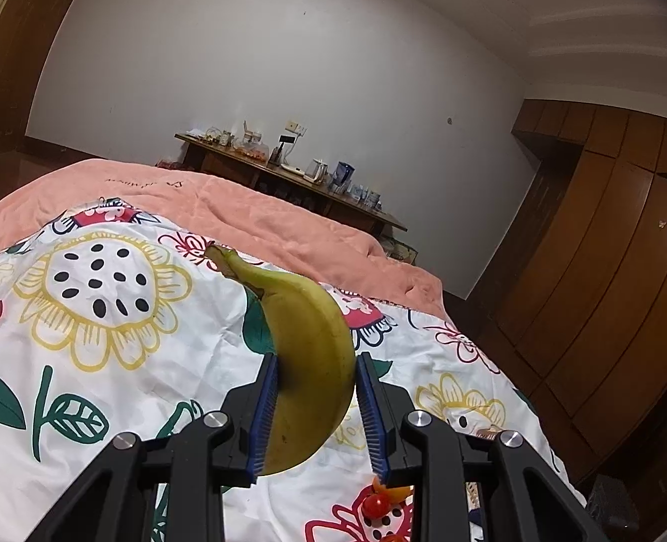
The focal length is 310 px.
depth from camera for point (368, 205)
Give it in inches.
110.6 in

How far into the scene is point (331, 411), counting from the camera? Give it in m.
0.110 m

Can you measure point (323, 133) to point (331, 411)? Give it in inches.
107.8 in

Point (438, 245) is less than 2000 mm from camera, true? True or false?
false

